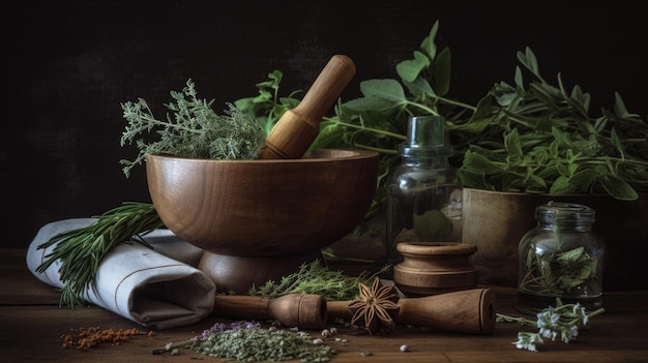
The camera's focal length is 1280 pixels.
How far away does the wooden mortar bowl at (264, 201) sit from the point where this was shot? 95.3 centimetres
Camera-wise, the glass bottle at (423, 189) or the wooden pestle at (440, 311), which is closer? The wooden pestle
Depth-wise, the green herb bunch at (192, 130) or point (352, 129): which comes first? The green herb bunch at (192, 130)
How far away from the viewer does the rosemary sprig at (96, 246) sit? 101.3 centimetres
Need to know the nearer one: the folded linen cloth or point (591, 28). The folded linen cloth
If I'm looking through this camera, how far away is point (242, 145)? 102.7 centimetres
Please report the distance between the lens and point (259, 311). 94.7 centimetres
